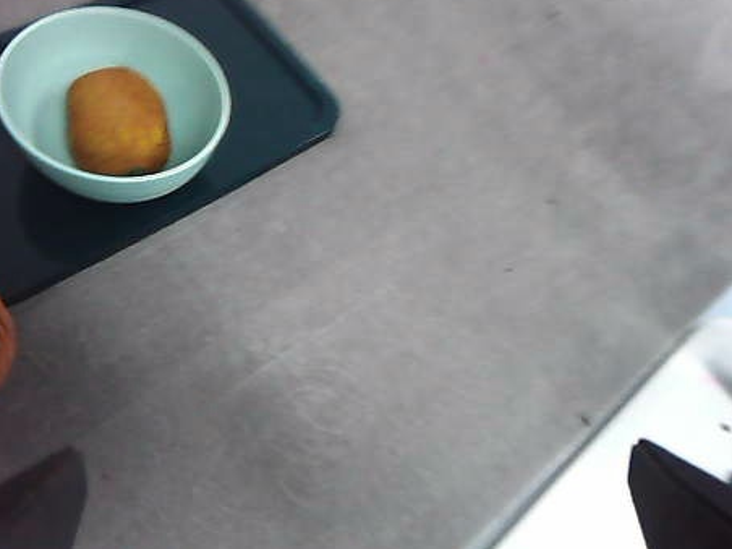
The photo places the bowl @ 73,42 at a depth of 0.428 meters.
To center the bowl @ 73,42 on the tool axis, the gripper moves 0.167 meters to the left and 0.054 meters up.
